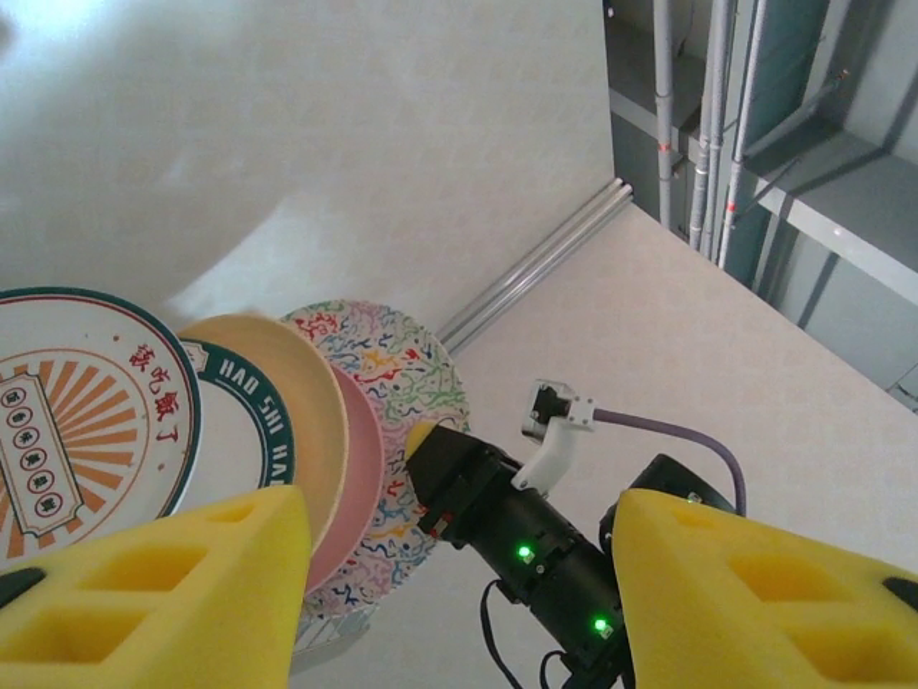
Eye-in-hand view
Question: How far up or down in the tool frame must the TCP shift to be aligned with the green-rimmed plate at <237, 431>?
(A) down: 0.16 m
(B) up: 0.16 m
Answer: A

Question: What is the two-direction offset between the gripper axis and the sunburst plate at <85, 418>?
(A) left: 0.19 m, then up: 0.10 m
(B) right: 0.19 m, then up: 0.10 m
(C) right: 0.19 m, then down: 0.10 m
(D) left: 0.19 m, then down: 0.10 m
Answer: D

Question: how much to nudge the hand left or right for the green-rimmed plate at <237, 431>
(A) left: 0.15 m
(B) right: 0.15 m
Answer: A

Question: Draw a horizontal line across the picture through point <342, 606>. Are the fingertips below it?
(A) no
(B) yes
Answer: A

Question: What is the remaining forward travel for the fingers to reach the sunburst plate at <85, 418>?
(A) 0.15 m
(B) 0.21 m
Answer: A

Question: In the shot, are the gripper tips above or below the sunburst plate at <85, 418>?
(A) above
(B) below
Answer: B

